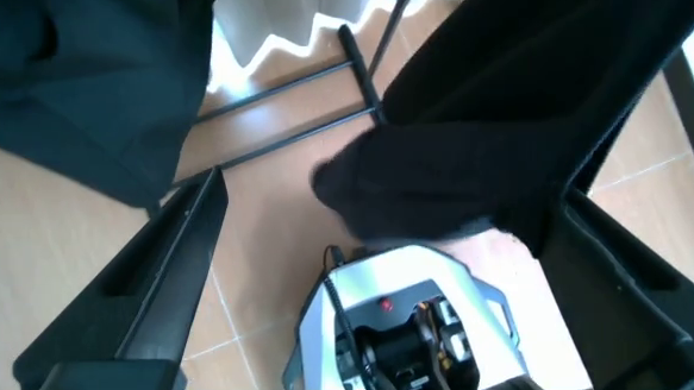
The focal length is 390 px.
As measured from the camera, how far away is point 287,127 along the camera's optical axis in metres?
1.244

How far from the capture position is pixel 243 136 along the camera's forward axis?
4.037 feet

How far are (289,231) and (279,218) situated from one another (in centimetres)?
5.3

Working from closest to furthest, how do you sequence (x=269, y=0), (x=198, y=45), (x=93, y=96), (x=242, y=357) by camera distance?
1. (x=93, y=96)
2. (x=198, y=45)
3. (x=269, y=0)
4. (x=242, y=357)

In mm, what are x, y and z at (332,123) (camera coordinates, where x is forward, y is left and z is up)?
(1249, 46, 230)

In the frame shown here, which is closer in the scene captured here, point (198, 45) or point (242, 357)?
point (198, 45)

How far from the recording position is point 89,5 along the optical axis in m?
0.310

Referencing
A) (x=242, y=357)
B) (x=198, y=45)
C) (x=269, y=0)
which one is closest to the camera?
(x=198, y=45)

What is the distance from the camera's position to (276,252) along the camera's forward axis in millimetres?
1214

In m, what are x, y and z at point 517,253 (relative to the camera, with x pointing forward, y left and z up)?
(1.291, -0.562, -0.195)

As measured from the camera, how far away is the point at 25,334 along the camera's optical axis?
3.698 ft

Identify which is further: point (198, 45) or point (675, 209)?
point (675, 209)

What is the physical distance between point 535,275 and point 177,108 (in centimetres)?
120.7

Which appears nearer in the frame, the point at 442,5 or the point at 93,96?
the point at 93,96

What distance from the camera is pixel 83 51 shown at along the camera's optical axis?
330 millimetres

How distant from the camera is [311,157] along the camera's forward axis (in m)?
1.242

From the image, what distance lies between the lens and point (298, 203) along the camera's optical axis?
123.0cm

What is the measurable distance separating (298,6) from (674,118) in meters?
1.346

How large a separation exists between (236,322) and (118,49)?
0.988 metres

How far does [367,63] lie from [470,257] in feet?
2.367

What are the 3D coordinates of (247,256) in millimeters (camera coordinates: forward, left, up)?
(1206, 310, -190)

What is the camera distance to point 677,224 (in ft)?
4.388

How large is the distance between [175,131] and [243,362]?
2.870 ft
